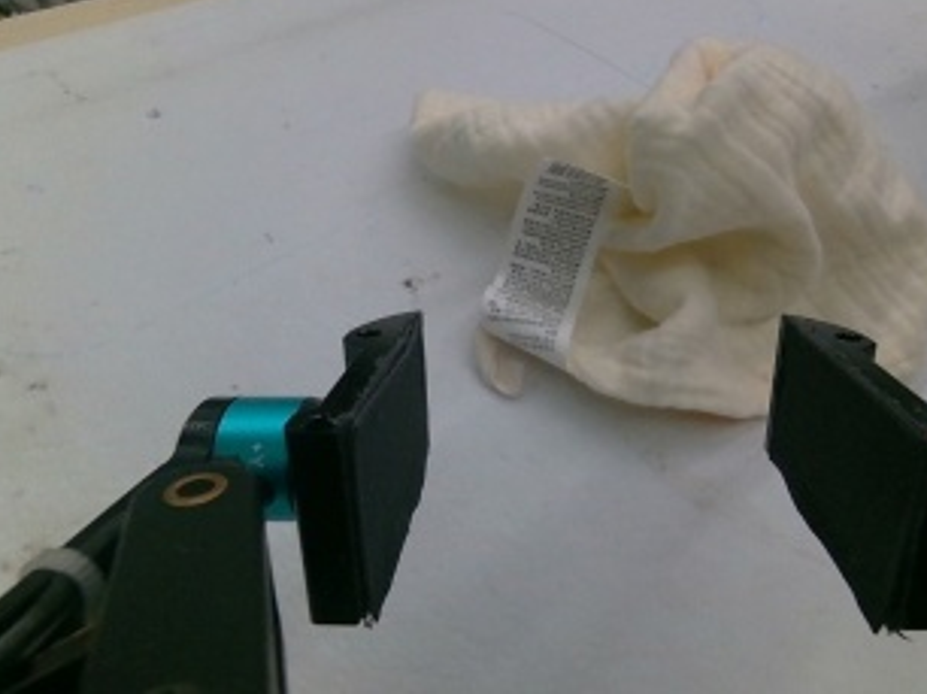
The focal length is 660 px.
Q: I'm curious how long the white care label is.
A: Roughly 0.056 m
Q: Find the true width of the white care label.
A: Roughly 0.027 m
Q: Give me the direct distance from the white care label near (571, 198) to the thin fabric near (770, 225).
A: Roughly 0.059 m
